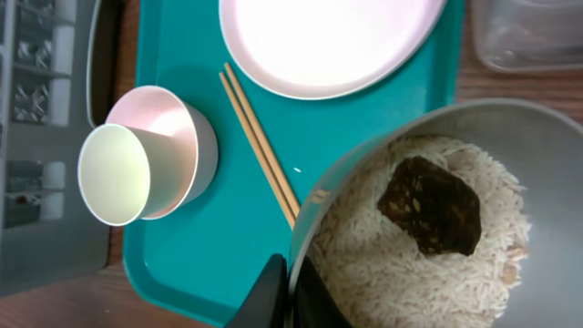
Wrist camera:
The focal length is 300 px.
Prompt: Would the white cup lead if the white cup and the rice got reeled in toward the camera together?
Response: No.

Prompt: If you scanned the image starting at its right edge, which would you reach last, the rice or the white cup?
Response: The white cup.

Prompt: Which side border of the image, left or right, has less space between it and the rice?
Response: Right.

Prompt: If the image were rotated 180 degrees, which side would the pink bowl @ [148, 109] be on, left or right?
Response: Right.

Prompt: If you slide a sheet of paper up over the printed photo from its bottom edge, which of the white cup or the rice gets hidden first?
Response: The rice.

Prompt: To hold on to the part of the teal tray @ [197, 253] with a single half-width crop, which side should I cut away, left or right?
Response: Right.

